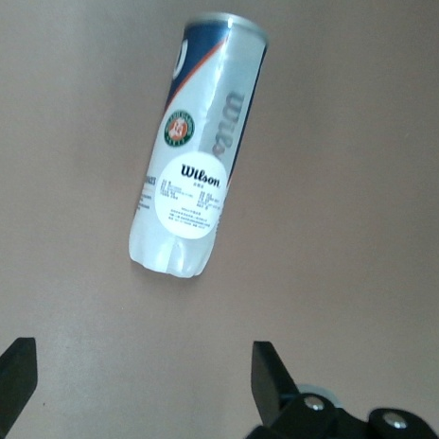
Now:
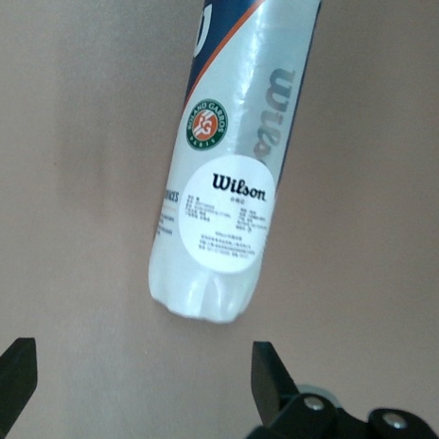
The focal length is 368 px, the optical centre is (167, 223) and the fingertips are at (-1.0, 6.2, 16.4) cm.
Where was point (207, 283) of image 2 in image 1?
[173, 246]
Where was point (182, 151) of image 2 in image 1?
[160, 147]
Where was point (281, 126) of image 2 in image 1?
[233, 134]
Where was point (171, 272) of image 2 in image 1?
[147, 237]
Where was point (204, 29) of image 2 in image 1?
[182, 58]
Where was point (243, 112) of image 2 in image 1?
[206, 121]
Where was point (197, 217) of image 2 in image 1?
[168, 196]
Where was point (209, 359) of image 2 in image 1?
[174, 311]
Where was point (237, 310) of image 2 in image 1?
[196, 268]
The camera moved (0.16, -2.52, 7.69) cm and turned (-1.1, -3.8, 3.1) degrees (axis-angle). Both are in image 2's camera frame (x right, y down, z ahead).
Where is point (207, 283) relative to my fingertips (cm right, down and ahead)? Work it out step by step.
In image 1: (173, 246)
Lens distortion: small
With the camera's turn undone = (173, 246) rotated by (1.1, 3.8, -3.1) degrees = (198, 238)
Parallax in y = 238 − 283 = -45 px
Pixels from centre = 238 − 223 = 15 px
Depth = (focal length × move down − pixels from centre × move ahead) ÷ parallax = (368 × (-2.52) − 15 × 7.69) ÷ (-45) = (-927.36 − 115.35) ÷ (-45) = -1042.71 ÷ (-45) = 23.2 cm
Right of the camera = (x − centre x) × depth ÷ focal length = (207 − 167) × 23.2 ÷ 368 = 2.5 cm
Down from the camera = (y − centre y) × depth ÷ focal length = (283 − 223) × 23.2 ÷ 368 = 3.8 cm
Offset = (right, down, depth) − fingertips = (2.5, 3.8, 23.2) − (-1.0, 6.2, 16.4) = (3.5, -2.4, 6.8) cm
Between the fingers? no
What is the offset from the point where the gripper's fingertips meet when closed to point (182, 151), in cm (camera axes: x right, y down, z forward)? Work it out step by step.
In image 1: (160, 147)
Lens distortion: small
With the camera's turn undone = (160, 147) rotated by (1.1, 3.8, -3.1) degrees = (180, 139)
Parallax in y = 139 − 151 = -12 px
Pixels from centre = 139 − 223 = -84 px
Depth = (focal length × move down − pixels from centre × move ahead) ÷ parallax = (368 × (-2.52) − (-84) × 7.69) ÷ (-12) = (-927.36 − (-645.96)) ÷ (-12) = -281.4 ÷ (-12) = 23.4 cm
Right of the camera = (x − centre x) × depth ÷ focal length = (182 − 167) × 23.4 ÷ 368 = 1.0 cm
Down from the camera = (y − centre y) × depth ÷ focal length = (151 − 223) × 23.4 ÷ 368 = -4.6 cm
Offset = (right, down, depth) − fingertips = (1.0, -4.6, 23.4) − (-1.0, 6.2, 16.4) = (2.0, -10.8, 7.0) cm
Between the fingers? no
